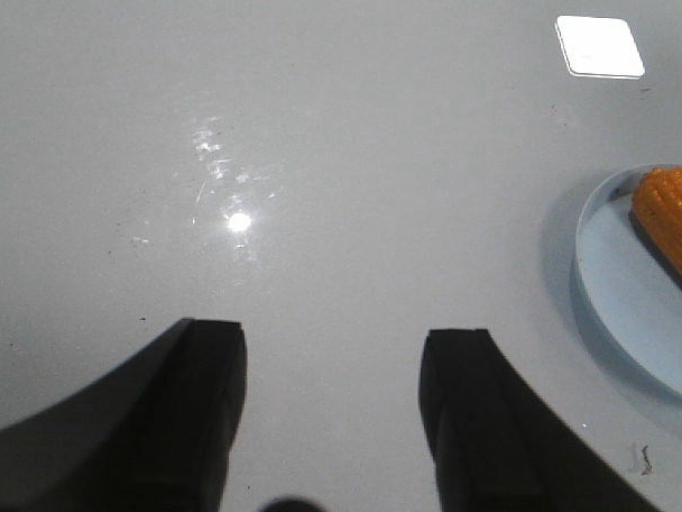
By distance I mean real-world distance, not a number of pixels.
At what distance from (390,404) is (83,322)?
192 millimetres

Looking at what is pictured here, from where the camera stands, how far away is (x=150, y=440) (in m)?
0.09

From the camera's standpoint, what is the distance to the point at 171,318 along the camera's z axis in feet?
1.13

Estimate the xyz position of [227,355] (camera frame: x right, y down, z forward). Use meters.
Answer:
(-0.022, 0.019, 0.105)

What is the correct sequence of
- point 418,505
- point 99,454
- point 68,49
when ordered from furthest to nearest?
point 68,49 > point 418,505 > point 99,454

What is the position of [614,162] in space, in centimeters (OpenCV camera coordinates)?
(21.9, -7.5, 44.1)

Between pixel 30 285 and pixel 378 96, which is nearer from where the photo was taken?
pixel 30 285

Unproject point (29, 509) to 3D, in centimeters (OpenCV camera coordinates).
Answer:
(-3.4, 2.8, 6.2)

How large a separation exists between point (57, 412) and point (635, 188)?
443mm

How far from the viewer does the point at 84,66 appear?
1.401 ft

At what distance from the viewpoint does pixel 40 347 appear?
0.33m

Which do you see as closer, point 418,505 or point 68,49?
point 418,505

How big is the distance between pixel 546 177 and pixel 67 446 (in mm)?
413

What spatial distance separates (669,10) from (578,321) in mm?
367

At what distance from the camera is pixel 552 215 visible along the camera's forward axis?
0.41 meters

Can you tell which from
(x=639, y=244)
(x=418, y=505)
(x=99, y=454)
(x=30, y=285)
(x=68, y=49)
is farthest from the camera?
(x=68, y=49)

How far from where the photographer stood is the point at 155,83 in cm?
42.7

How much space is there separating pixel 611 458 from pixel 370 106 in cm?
29.7

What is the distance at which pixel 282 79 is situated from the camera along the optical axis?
1.454 feet

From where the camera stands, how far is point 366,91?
0.45m

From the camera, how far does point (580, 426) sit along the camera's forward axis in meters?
0.34

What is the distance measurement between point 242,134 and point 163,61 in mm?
96
